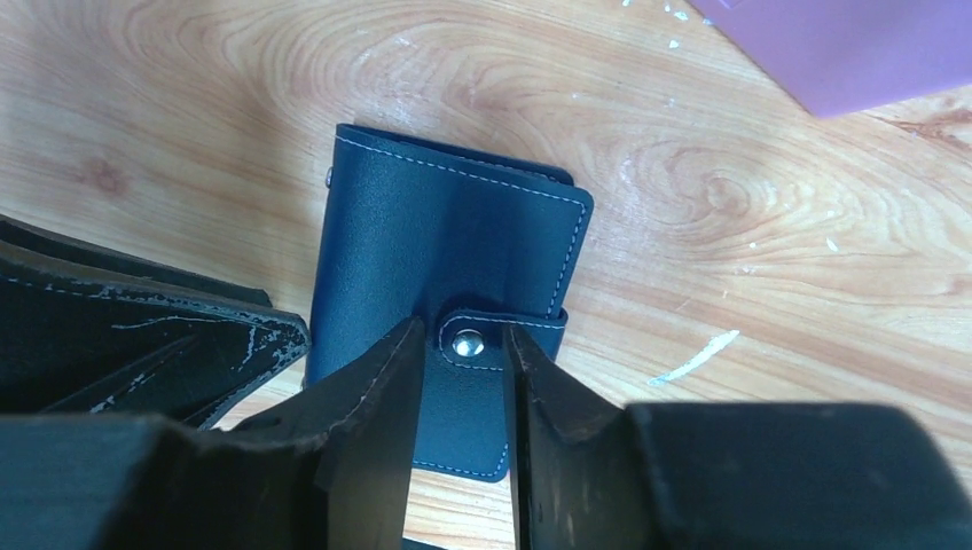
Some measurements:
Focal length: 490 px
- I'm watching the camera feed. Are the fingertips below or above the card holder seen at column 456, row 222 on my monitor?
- below
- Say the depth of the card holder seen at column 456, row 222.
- approximately 14.3 cm
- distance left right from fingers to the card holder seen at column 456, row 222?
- 0.1 cm left
